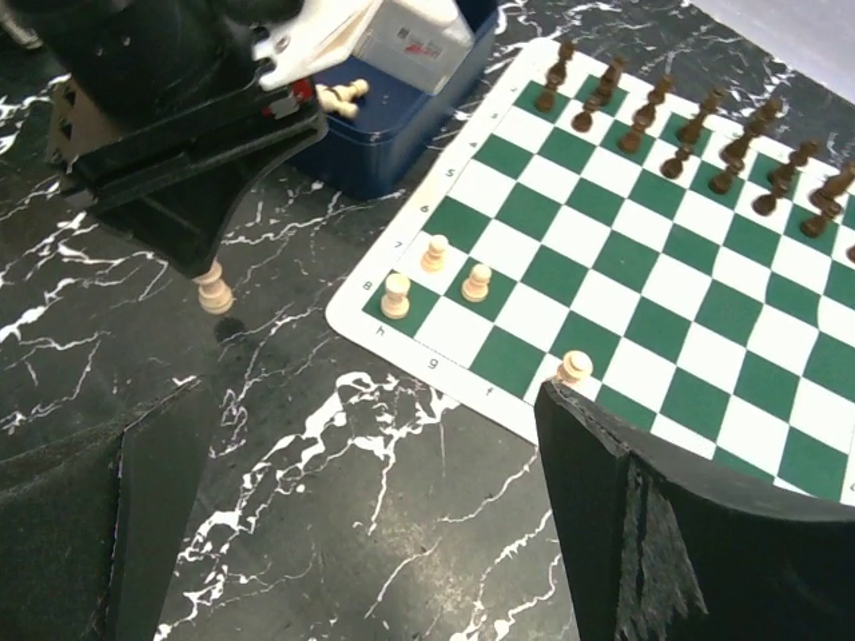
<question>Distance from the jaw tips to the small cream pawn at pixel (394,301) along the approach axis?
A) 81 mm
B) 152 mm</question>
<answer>B) 152 mm</answer>
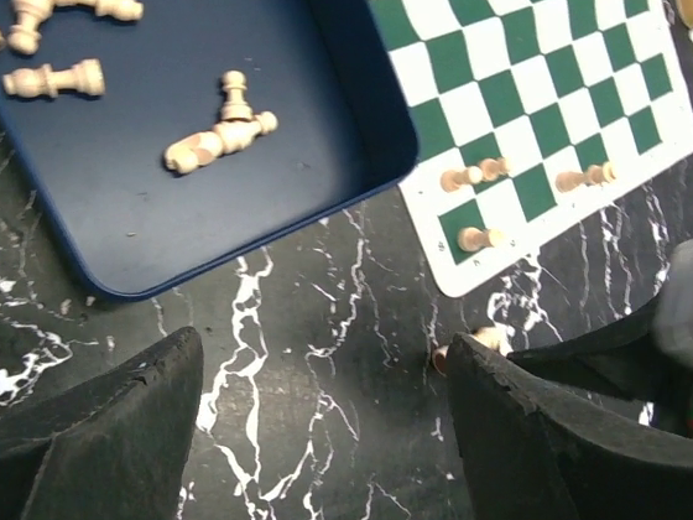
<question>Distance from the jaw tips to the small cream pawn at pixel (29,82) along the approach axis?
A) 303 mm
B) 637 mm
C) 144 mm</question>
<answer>C) 144 mm</answer>
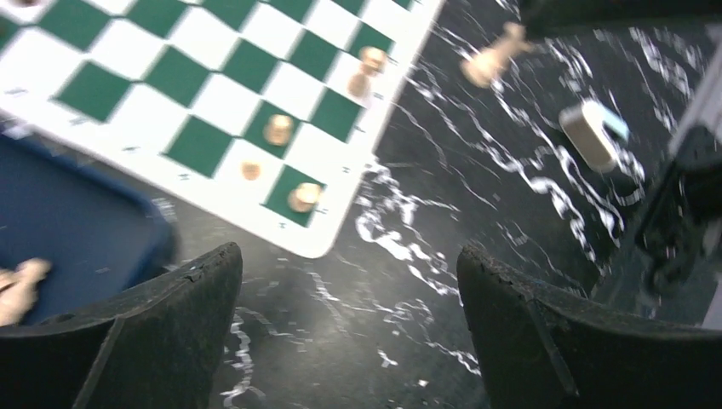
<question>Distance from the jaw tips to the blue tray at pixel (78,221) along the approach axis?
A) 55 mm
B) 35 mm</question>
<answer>A) 55 mm</answer>
